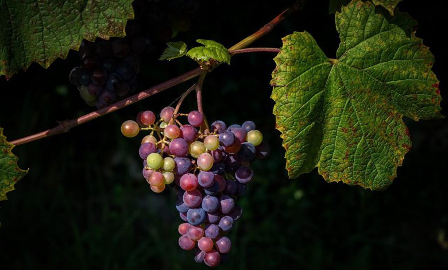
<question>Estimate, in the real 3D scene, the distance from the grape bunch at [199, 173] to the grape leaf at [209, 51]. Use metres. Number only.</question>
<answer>0.108</answer>
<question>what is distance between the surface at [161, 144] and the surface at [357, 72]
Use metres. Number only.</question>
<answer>0.186</answer>
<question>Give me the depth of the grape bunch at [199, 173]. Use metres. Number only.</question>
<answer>0.576</answer>
